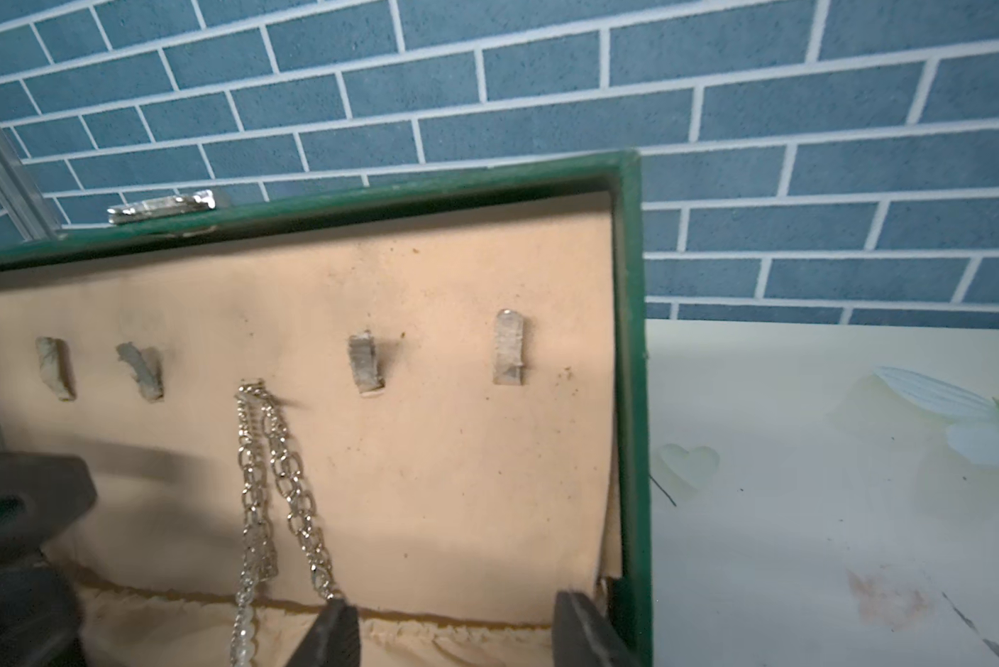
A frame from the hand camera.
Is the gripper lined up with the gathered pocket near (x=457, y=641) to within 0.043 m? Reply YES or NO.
NO
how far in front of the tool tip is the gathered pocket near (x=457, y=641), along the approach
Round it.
The forward offset of the gathered pocket near (x=457, y=641) from the gripper's fingertips along the approach axis is 3 cm.
